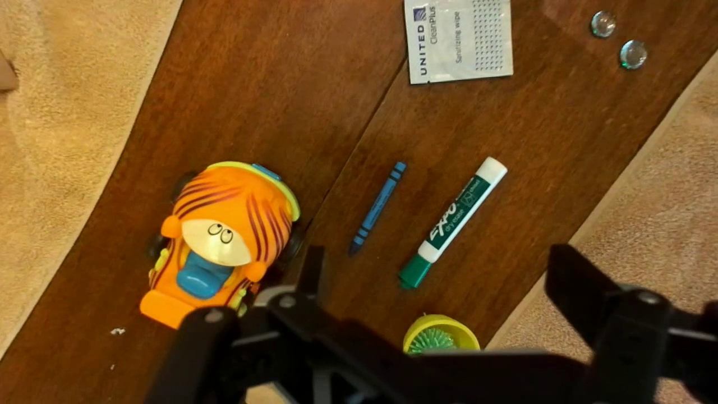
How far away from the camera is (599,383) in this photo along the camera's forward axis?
0.08 metres

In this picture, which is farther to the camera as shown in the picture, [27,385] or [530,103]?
[27,385]

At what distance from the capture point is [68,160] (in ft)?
1.03

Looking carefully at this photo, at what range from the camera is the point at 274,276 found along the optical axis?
1.065 feet

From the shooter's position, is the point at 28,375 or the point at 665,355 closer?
the point at 665,355

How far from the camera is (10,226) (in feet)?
1.06

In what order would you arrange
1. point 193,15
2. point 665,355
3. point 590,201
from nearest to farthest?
1. point 665,355
2. point 193,15
3. point 590,201

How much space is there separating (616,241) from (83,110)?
1.411 feet

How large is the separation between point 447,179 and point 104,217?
274mm

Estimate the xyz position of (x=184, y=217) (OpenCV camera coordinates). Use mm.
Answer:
(-115, 8, 267)

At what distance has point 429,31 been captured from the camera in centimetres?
31.0

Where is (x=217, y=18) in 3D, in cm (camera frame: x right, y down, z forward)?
(-10.7, -13.9, 30.8)

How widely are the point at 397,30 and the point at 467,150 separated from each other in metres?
0.11

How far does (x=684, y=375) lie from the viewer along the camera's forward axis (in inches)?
4.49

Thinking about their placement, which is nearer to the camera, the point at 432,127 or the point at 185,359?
the point at 185,359

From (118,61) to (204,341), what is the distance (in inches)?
11.38

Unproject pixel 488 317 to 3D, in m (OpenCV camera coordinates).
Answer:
(0.107, 0.094, 0.346)

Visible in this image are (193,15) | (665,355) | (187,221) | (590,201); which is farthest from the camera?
(590,201)

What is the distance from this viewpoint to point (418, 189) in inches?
12.96

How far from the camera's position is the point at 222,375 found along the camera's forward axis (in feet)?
0.30

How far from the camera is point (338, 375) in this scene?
90 mm

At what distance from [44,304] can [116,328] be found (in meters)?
0.06

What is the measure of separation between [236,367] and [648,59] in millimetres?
367
